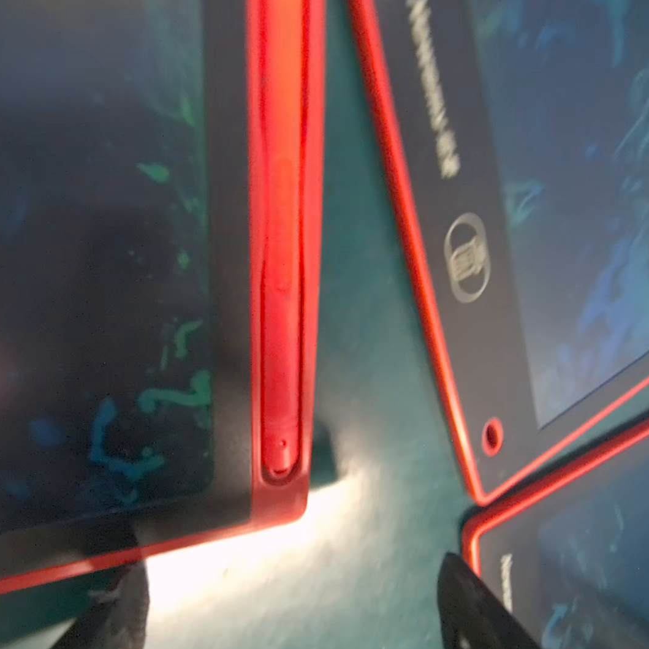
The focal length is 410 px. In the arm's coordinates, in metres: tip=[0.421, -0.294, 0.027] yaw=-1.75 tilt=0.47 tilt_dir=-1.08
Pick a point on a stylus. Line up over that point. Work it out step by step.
Stylus: pixel (286, 54)
Going straight down, the gripper lands at: (277, 532)
Error right in the image ≈ 0.001 m
Error up in the image ≈ 0.103 m
Image right, in the arm's axes = (cos(yaw), sin(yaw)) = (cos(-1.75), sin(-1.75)) = (-0.178, -0.984)
Image up, in the arm's axes = (-sin(yaw), cos(yaw)) = (0.984, -0.178)
Move = error right × image right + error up × image up = 0.001 × (-0.178, -0.984) + 0.103 × (0.984, -0.178) = (0.101, -0.019) m
Goal = tip + move = (0.421, -0.294) + (0.101, -0.019) = (0.522, -0.313) m
Distance to move = √(0.101² + (-0.019)²) = 0.103 m
Lined up already (within 0.02 m)? 0.103 ≥ 0.02, so no
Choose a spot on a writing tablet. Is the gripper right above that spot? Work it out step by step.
Writing tablet: pixel (16, 299)
Going straight down, the gripper lands at: (277, 532)
Error right in the image ≈ -0.049 m
Error up in the image ≈ 0.059 m
Image right, in the arm's axes = (cos(yaw), sin(yaw)) = (cos(-1.75), sin(-1.75)) = (-0.178, -0.984)
Image up, in the arm's axes = (-sin(yaw), cos(yaw)) = (0.984, -0.178)
Move = error right × image right + error up × image up = -0.049 × (-0.178, -0.984) + 0.059 × (0.984, -0.178) = (0.067, 0.038) m
Goal = tip + move = (0.421, -0.294) + (0.067, 0.038) = (0.488, -0.256) m
Distance to move = √(0.067² + 0.038²) = 0.077 m
Lined up (within 0.02 m)? 0.077 ≥ 0.02, so no
